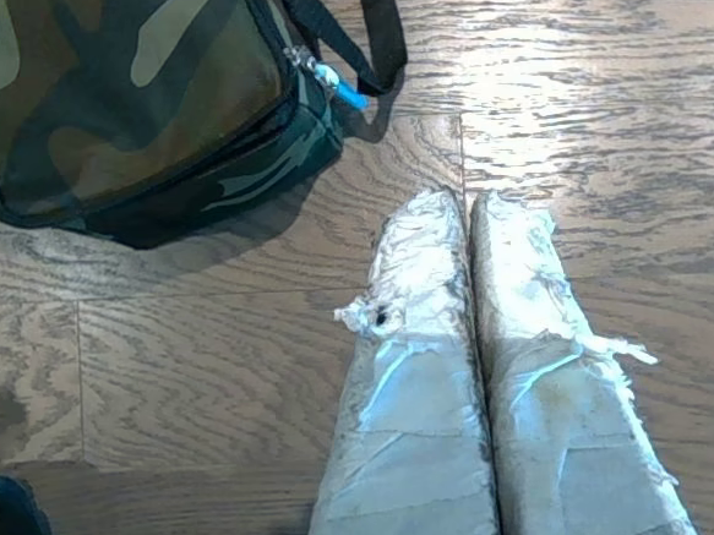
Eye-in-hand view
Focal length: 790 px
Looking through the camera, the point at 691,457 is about 0.549 m away.
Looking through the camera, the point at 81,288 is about 0.597 m away.
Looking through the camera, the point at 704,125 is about 0.556 m away.
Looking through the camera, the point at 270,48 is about 0.423 m away.
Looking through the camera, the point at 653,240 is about 0.556 m away.
